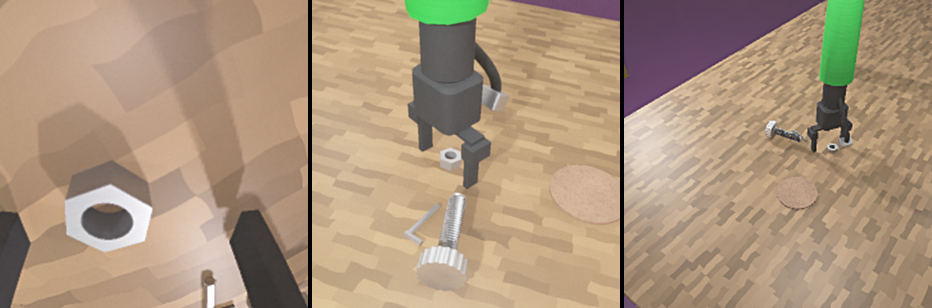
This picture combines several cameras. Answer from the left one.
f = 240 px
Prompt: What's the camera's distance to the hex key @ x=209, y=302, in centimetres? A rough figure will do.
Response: That's 12 centimetres.

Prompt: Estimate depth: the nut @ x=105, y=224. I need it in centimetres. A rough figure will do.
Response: Looks like 8 centimetres.

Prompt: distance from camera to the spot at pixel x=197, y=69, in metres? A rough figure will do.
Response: Roughly 0.07 metres from the viewpoint.

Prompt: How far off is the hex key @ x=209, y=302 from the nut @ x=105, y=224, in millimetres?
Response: About 91 millimetres, straight-line.

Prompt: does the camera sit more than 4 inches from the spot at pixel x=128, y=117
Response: no

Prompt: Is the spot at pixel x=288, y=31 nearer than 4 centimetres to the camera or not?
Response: no

